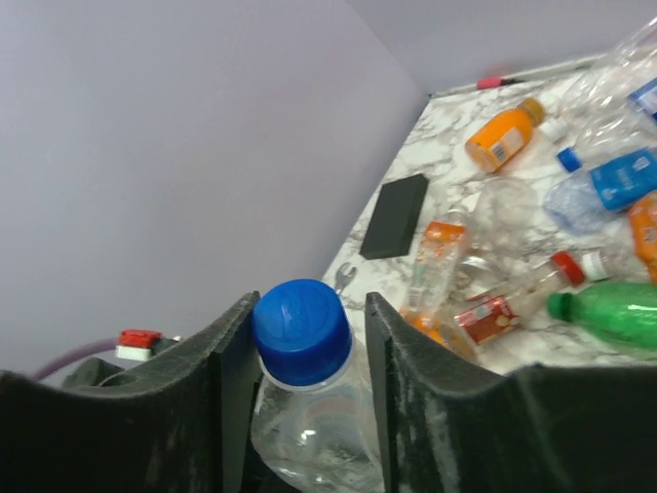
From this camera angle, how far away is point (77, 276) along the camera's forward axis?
2.108 ft

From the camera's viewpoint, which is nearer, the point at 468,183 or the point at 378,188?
the point at 468,183

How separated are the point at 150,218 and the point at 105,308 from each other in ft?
0.56

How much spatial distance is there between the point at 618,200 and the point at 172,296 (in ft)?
2.23

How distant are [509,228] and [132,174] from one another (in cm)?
59.2

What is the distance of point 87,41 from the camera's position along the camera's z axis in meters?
0.60

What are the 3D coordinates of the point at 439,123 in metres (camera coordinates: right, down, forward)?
(0.219, -0.255, 0.813)

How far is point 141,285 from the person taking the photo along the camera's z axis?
69.5 cm

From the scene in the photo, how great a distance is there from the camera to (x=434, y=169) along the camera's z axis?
0.75 meters

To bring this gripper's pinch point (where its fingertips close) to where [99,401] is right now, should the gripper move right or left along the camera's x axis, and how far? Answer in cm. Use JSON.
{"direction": "left", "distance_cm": 2.3}

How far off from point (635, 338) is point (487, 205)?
0.967 ft

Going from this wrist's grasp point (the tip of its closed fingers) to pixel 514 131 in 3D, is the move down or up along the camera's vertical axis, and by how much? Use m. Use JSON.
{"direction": "up", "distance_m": 0.192}

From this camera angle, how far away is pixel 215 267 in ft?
2.48

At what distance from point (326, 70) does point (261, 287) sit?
17.85 inches

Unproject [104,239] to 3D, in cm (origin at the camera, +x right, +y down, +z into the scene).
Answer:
(-37.2, -1.6, 65.3)

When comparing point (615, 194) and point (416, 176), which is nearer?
point (615, 194)

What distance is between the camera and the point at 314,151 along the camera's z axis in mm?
818

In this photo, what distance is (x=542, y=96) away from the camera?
25.41 inches

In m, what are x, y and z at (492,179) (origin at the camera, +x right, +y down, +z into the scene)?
(0.246, -0.108, 0.615)

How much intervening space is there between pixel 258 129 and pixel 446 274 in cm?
44.2

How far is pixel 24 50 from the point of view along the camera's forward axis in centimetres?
55.6

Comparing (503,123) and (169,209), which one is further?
(169,209)

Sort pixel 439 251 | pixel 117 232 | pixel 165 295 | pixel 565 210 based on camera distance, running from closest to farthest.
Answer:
pixel 565 210, pixel 439 251, pixel 117 232, pixel 165 295

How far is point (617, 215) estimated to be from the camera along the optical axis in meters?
0.45

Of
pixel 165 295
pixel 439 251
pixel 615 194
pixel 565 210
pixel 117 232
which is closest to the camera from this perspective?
pixel 615 194

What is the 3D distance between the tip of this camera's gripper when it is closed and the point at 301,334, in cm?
2.4

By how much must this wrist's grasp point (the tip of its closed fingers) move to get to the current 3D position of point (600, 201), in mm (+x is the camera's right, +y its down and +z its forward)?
(301, -72, 288)
